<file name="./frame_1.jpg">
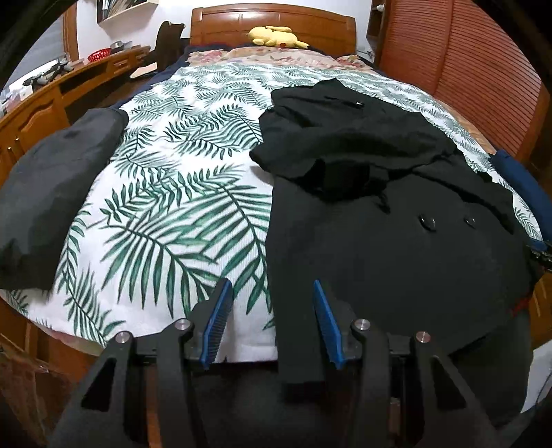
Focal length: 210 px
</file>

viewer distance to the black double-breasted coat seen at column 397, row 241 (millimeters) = 152
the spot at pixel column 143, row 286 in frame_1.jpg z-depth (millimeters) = 123
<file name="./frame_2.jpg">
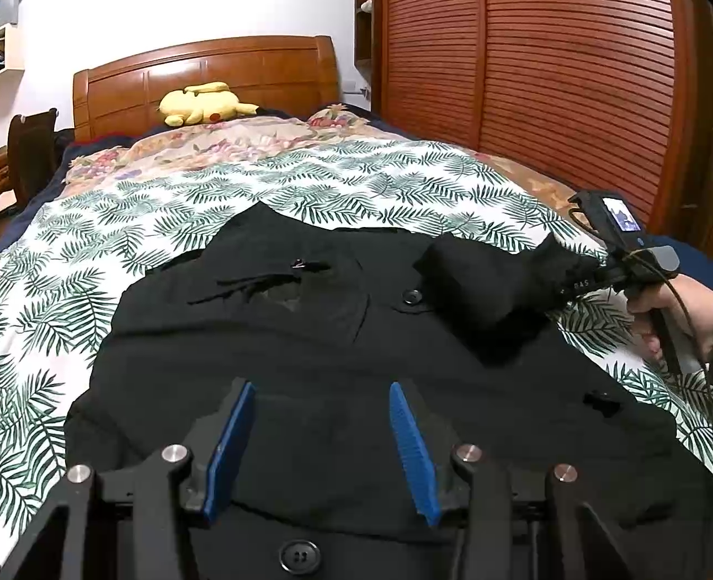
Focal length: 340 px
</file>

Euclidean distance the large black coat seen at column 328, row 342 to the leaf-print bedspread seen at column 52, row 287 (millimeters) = 421
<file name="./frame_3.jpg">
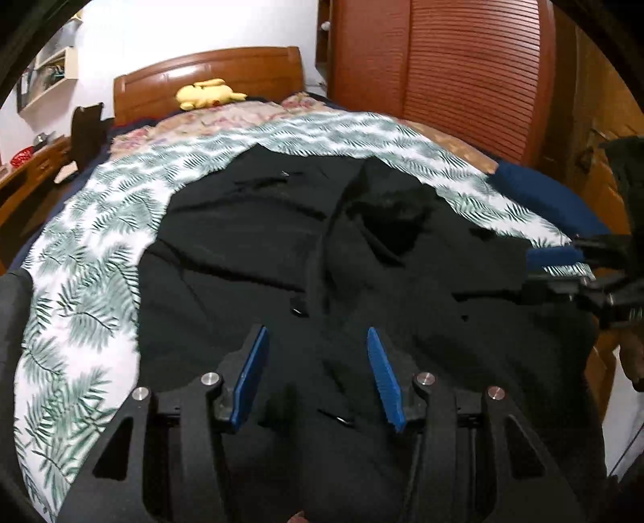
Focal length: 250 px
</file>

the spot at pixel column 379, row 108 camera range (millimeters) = 1125
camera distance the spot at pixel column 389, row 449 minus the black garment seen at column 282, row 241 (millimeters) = -163
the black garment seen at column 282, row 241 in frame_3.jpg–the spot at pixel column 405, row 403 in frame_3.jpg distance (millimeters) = 234
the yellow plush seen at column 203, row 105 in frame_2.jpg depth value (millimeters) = 1274
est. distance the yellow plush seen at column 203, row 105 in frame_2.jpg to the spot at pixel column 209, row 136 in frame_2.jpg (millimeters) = 239
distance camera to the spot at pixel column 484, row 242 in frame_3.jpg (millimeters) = 252
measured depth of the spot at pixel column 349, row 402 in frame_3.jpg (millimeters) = 142
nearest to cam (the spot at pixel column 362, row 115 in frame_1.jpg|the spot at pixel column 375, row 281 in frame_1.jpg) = spot at pixel column 375, row 281 in frame_1.jpg
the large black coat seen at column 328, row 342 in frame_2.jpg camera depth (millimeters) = 306
